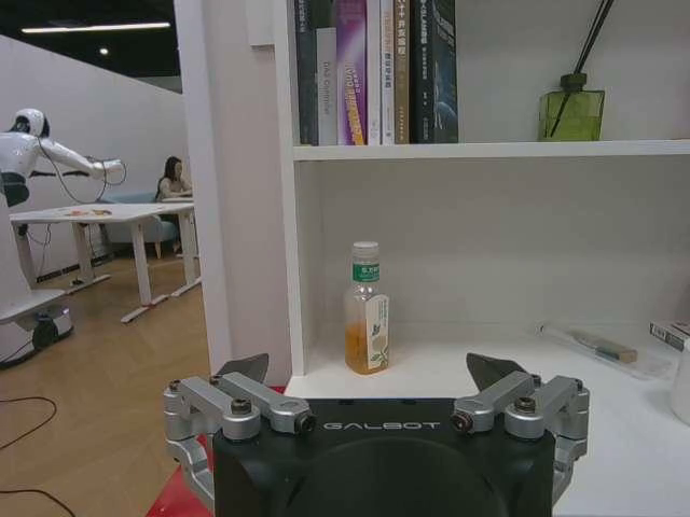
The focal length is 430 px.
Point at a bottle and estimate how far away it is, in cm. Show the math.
Pixel: (364, 304)
Opposite edges: (366, 242), (366, 374)
Size in the image = 374 - 242 = 132 px
Real size ~ 20.4 cm
Distance = focal length * real size / size in the image = 430 * 20.4 / 132 = 66.5 cm
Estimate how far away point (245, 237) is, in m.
0.872
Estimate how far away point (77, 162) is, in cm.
246.4
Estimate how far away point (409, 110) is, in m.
0.599
